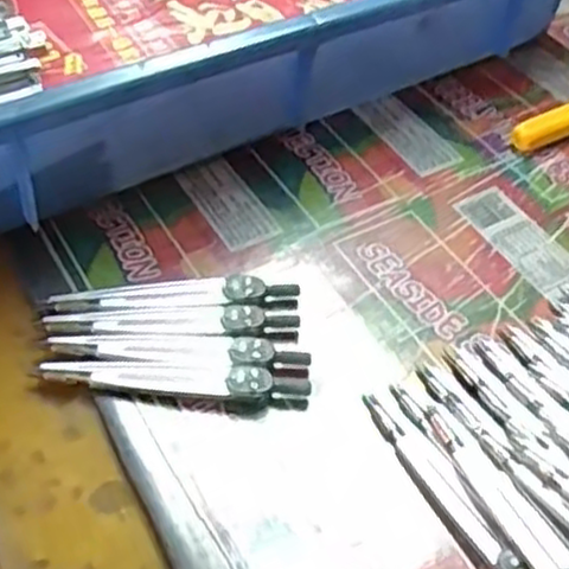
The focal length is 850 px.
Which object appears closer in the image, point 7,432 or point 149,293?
point 7,432

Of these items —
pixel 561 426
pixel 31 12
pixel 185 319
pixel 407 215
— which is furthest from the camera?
pixel 31 12

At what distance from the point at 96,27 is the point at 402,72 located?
0.19 m

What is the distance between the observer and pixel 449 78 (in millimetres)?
502

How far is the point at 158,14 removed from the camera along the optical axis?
52.3cm

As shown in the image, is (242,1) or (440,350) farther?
(242,1)

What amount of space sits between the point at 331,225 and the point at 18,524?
199 millimetres

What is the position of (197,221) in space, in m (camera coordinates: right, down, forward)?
(-0.043, -0.031, 0.414)

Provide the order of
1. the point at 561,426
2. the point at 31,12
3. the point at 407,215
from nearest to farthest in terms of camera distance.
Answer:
the point at 561,426
the point at 407,215
the point at 31,12

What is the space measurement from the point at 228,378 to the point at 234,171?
5.33 inches

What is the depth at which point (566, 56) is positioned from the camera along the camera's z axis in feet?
1.74

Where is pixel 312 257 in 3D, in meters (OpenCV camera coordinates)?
(0.013, -0.013, 0.403)

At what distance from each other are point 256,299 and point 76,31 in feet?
0.78

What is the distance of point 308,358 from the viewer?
36.0 centimetres

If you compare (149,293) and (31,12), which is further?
(31,12)

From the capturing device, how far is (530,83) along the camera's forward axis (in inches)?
20.00

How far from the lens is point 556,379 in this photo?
1.145 ft

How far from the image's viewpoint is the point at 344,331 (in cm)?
37.7

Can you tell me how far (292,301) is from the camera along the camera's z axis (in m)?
0.38

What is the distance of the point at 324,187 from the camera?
43.7 centimetres

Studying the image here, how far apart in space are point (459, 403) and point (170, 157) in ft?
0.61

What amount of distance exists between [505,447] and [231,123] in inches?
8.11

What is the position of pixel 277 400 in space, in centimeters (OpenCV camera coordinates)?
(-0.3, 4.7, 35.1)
